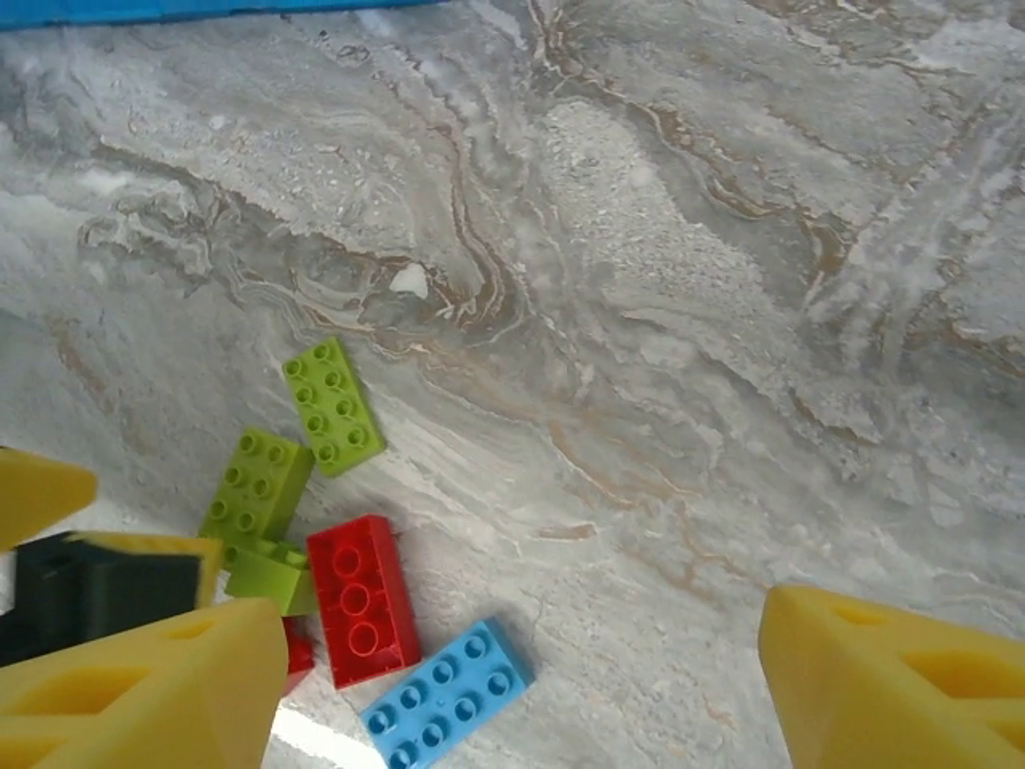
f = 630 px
Could you tell me whether the lime brick at [340, 425] would fit into a gap 70 millimeters wide? Reply YES or NO. -> YES
Give the depth of the lime brick at [340, 425] relative to the camera. Tell me briefly. -> The camera is 297 millimeters from the lime brick at [340, 425].
For this image, determine the depth of the blue brick at [478, 673]. Tell me briefly. -> Looks like 244 millimeters.
